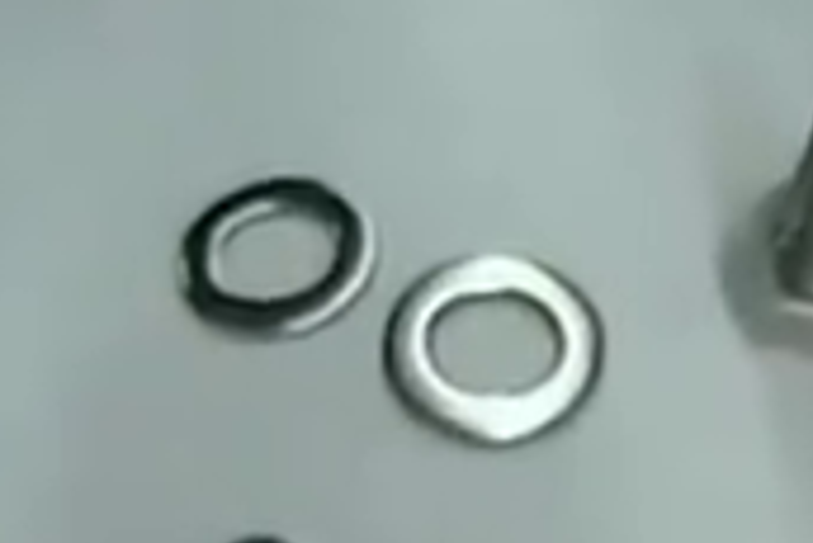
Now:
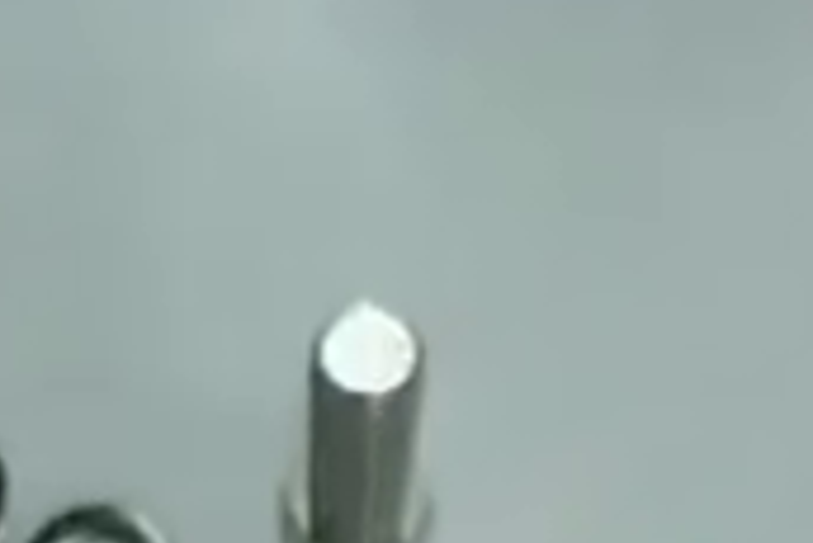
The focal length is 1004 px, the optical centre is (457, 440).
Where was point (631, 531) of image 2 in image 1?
out of view
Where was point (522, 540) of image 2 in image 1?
out of view
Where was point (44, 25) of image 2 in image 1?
out of view
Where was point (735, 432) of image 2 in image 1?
out of view
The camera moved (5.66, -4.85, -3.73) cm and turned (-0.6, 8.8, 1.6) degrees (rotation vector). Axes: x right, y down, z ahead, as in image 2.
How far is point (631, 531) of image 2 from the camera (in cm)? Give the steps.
In image 1: out of view, so can't triangulate
Depth ≈ 22.8 cm
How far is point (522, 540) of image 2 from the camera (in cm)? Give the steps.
In image 1: out of view, so can't triangulate
Depth ≈ 22.3 cm
